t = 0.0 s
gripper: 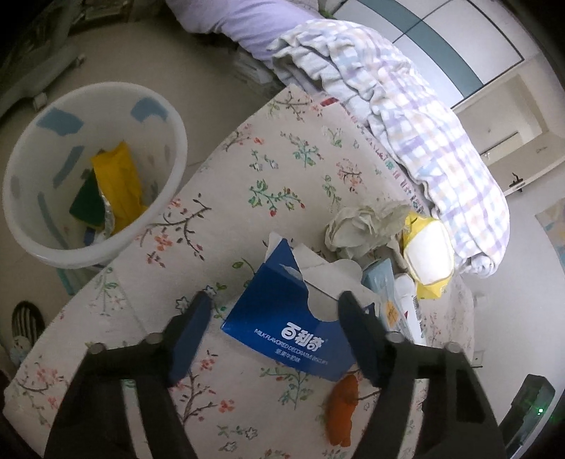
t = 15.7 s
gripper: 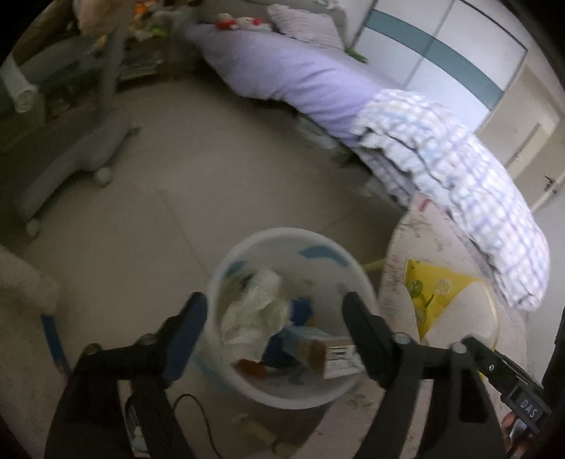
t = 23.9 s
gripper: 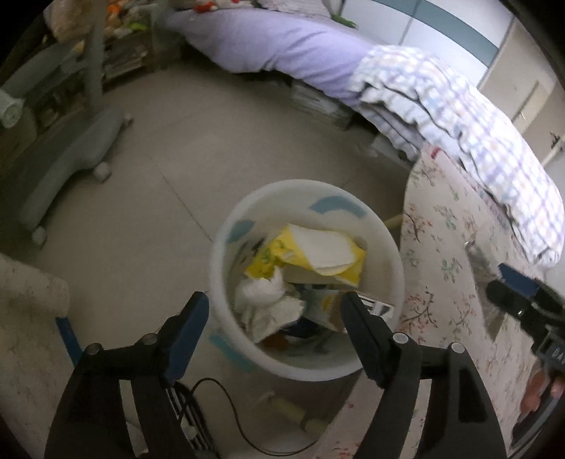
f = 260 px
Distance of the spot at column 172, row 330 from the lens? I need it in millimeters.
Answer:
69
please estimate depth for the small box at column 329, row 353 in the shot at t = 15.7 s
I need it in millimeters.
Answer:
166
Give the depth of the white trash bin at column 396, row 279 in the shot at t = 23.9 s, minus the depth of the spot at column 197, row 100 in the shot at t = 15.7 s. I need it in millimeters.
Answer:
-699
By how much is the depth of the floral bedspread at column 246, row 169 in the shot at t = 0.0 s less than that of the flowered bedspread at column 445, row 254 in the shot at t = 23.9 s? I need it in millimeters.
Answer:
30
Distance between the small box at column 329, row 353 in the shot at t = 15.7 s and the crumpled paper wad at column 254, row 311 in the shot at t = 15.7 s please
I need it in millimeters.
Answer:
120
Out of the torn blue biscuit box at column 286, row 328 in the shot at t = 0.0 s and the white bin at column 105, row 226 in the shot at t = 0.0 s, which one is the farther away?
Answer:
white bin
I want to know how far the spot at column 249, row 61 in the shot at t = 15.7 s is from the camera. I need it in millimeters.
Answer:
659
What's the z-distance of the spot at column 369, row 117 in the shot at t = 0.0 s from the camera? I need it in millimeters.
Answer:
321
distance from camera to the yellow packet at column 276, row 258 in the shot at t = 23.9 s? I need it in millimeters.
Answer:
203
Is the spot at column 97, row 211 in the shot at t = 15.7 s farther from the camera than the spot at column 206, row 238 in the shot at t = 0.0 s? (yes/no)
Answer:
yes
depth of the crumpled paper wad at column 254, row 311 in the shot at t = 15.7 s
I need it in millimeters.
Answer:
262
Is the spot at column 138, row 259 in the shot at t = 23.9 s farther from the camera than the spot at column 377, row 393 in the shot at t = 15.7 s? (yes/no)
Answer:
yes
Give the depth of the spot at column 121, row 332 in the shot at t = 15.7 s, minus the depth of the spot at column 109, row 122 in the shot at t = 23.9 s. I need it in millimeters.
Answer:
-141
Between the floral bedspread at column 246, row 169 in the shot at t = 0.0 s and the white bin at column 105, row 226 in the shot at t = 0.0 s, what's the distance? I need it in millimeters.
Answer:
187
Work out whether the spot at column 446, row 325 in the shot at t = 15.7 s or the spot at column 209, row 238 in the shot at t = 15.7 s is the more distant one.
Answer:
spot at column 209, row 238 in the shot at t = 15.7 s
